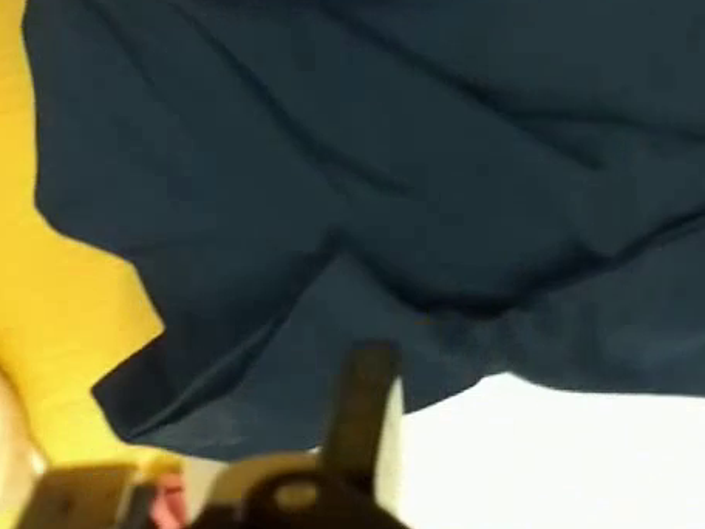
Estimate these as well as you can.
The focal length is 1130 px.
Operator: which of point (371, 88) and point (129, 300) does the camera see from farther away
[a] point (371, 88)
[b] point (129, 300)
Robot: [b]
Operator: Find the distance between point (197, 164) and the camera.
[a] 0.178 m
[b] 0.355 m
Robot: [b]
Operator: Which lies at the greater depth: point (682, 84) or point (19, 342)?
[a] point (19, 342)
[b] point (682, 84)
Robot: [a]
Operator: In this picture, how far from the camera is point (207, 273)?
[a] 0.177 m
[b] 1.583 m
[c] 0.368 m
[d] 0.763 m
Robot: [c]
Operator: Under 0.9 m from the camera, point (674, 13)?
[a] No
[b] Yes
Robot: [b]
